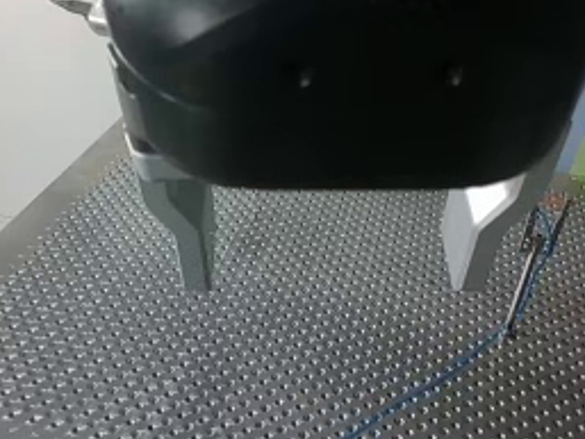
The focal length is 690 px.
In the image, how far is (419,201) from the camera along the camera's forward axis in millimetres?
953

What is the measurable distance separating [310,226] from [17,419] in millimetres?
427

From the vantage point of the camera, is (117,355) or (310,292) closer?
(117,355)

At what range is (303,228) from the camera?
87.8 cm

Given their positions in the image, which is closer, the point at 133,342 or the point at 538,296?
the point at 133,342

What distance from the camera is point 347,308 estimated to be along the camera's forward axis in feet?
2.464

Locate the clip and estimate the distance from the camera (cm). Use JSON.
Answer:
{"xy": [533, 242], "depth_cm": 67.1}

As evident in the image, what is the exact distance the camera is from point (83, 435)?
580mm

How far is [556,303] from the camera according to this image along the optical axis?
30.98 inches

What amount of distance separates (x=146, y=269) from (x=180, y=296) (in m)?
0.064

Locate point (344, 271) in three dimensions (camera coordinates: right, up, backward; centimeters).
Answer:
(6.1, -6.1, -80.7)

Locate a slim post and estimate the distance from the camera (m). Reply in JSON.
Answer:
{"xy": [524, 283], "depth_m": 0.701}

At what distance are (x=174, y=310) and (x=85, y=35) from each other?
108.5cm

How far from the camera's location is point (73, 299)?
72.7cm

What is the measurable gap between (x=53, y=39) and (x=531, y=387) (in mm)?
1378

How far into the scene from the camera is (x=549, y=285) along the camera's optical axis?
81.4 centimetres

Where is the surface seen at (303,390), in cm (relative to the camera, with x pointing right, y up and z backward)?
(1.1, -16.1, -64.4)

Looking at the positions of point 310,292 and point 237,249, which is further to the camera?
point 237,249

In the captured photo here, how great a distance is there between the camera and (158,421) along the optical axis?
1.965 feet
